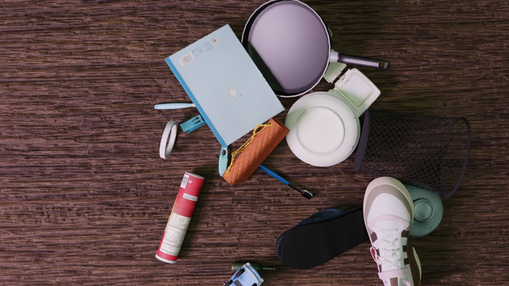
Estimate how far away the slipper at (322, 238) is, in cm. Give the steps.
Edges: (278, 257), (363, 211)
Physical size parallel to the image plane ~ 22.9 cm
Apparent size = sqrt((363 - 278)**2 + (257 - 211)**2) = 97 px
Focal length ~ 440 px
Depth = focal length * physical size / apparent size = 440 * 22.9 / 97 = 103.9 cm
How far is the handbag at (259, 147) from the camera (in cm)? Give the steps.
Edges: (279, 121), (226, 181)
Physical size parallel to the image plane ~ 18.7 cm
Apparent size = sqrt((279 - 226)**2 + (181 - 121)**2) = 80 px
Depth = focal length * physical size / apparent size = 440 * 18.7 / 80 = 102.8 cm
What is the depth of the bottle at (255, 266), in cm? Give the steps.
Edges: (231, 267), (274, 266)
Physical size parallel to the image plane ~ 10.4 cm
Apparent size = sqrt((274 - 231)**2 + (267 - 266)**2) = 43 px
Depth = focal length * physical size / apparent size = 440 * 10.4 / 43 = 106.4 cm
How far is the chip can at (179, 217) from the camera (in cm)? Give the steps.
Edges: (195, 174), (164, 261)
Physical size parallel to the image plane ~ 22.4 cm
Apparent size = sqrt((195 - 164)**2 + (261 - 174)**2) = 92 px
Depth = focal length * physical size / apparent size = 440 * 22.4 / 92 = 107.1 cm
